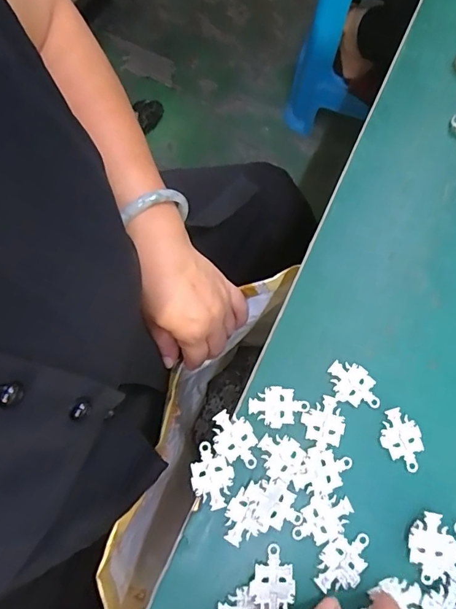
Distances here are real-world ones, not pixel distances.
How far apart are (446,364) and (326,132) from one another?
1.039 meters

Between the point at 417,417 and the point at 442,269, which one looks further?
the point at 442,269

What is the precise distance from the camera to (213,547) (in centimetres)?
26.4

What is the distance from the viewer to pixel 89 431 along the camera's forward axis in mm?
240

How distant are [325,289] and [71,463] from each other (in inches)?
7.50

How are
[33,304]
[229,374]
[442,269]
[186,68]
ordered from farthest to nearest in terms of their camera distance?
[186,68]
[229,374]
[442,269]
[33,304]

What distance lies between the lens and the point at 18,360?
189 mm

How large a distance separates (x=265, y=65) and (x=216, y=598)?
4.345 ft

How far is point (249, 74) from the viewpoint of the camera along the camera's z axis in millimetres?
1223

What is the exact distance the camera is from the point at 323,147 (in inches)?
48.16

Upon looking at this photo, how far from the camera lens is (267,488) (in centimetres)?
26.7

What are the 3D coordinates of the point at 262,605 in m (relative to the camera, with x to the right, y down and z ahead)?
(0.021, 0.169, 0.250)

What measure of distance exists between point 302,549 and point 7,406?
0.602 ft

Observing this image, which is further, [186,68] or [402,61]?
[186,68]

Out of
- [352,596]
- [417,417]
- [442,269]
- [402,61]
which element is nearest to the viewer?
[352,596]

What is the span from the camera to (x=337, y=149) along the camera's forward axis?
3.922 feet

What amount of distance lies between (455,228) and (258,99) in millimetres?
1039

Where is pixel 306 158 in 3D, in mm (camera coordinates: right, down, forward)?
(231, -423, 1235)

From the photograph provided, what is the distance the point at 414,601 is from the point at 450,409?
11.3 centimetres

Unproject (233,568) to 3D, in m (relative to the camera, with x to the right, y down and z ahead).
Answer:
(0.004, 0.153, 0.260)

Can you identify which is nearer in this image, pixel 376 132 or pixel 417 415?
pixel 417 415

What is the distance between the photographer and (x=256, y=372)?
291mm

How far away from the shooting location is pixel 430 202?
31.8 centimetres
